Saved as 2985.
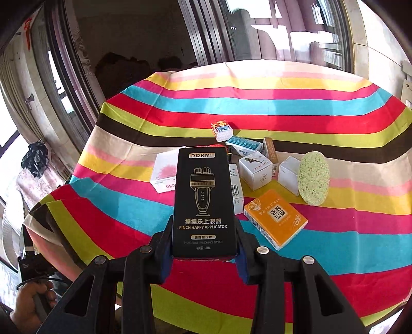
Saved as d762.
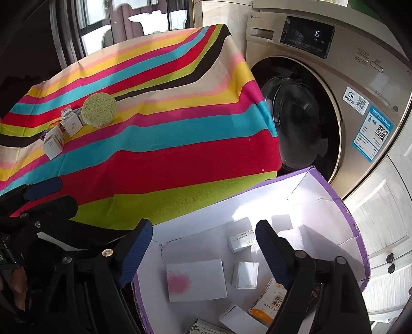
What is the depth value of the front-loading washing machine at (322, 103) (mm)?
about 254 millimetres

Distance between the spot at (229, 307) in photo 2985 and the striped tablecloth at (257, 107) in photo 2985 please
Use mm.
about 432 millimetres

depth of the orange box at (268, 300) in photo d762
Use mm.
about 180 millimetres

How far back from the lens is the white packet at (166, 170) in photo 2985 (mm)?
about 266 millimetres

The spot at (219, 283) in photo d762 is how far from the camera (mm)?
about 199 millimetres

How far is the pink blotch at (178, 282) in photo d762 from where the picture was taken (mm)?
about 202 millimetres

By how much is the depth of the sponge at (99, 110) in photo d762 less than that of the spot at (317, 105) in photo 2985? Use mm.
66 millimetres

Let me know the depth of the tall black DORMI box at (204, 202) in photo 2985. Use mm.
about 95 millimetres

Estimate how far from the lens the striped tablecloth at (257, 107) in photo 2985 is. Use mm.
about 387 millimetres

